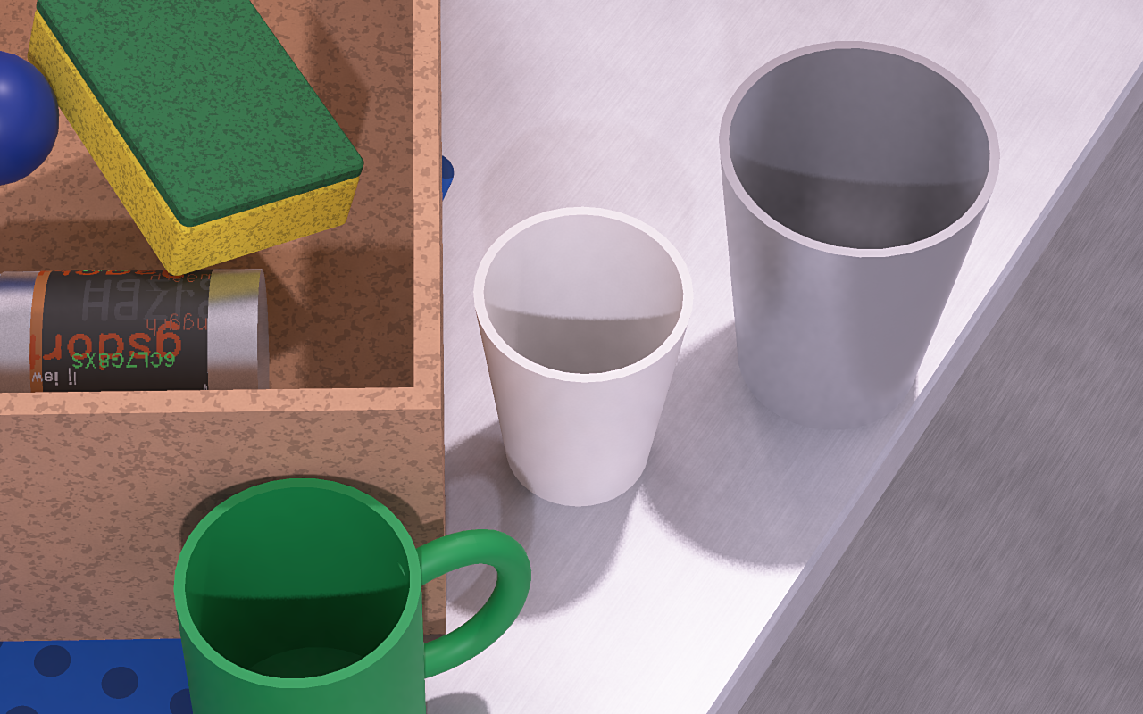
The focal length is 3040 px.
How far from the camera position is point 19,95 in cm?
94.0

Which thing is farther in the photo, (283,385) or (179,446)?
(283,385)

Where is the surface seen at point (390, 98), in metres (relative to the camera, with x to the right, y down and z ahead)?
(-0.062, -0.089, 1.046)

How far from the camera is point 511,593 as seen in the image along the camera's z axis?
878 mm

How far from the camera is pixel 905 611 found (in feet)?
6.304

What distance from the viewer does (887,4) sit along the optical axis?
1082 millimetres

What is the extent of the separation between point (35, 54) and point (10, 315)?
3.78 inches

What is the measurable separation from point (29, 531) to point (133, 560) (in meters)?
0.033

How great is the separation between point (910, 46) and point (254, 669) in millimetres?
335

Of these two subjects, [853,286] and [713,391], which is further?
[713,391]

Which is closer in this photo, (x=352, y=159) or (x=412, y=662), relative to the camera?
(x=412, y=662)

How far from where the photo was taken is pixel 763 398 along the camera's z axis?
0.974 metres

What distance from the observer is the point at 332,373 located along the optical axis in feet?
3.207

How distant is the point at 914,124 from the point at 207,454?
0.820ft

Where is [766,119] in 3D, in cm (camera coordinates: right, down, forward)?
(6.0, -7.3, 93.4)

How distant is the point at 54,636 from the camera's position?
0.919m

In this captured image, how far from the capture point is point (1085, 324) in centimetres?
205.8
